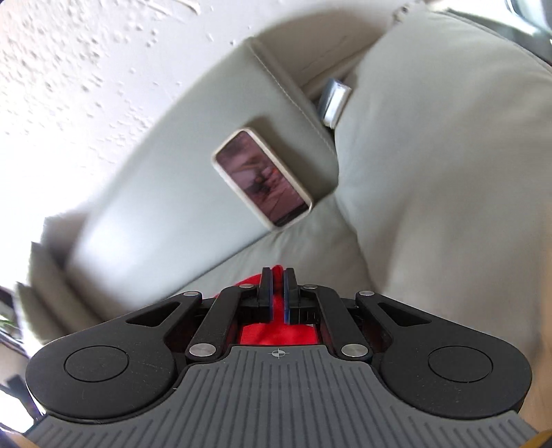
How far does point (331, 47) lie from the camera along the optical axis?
382mm

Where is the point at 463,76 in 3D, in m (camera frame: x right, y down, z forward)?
(0.172, -0.136, 0.172)

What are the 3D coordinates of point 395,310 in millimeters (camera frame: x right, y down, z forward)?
(39, 32, 79)

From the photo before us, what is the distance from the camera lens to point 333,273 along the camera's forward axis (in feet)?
0.960

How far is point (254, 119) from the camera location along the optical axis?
0.336 m

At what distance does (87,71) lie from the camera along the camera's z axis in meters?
0.329

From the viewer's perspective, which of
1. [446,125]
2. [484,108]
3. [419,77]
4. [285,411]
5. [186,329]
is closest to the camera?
[285,411]

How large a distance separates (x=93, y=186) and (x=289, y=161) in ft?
1.696

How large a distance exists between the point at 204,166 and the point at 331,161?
0.191 m

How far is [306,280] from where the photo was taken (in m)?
0.310

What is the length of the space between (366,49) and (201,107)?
1.002 feet

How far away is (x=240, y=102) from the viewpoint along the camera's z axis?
329 millimetres

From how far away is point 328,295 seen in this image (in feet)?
0.301

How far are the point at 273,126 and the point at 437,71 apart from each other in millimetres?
224

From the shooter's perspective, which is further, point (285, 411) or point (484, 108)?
point (484, 108)

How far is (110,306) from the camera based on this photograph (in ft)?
2.094

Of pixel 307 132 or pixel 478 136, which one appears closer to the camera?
pixel 478 136

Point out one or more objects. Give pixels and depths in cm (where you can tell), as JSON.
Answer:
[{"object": "red garment", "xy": [276, 336]}, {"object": "big cushion", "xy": [449, 190], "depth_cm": 17.4}, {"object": "phone", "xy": [264, 181], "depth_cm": 36.4}]
